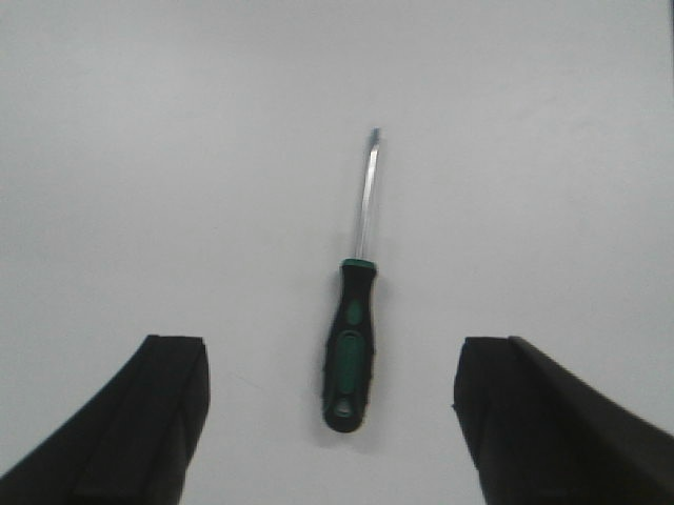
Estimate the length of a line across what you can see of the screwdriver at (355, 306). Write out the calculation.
Actual size ≈ 21.5 cm
Edge pixels: (339, 430), (379, 129)
Size in pixels = √((379 − 339)² + (430 − 129)²) = 304 px
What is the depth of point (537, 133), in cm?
39.1
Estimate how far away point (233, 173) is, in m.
0.39
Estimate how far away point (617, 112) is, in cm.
39.3
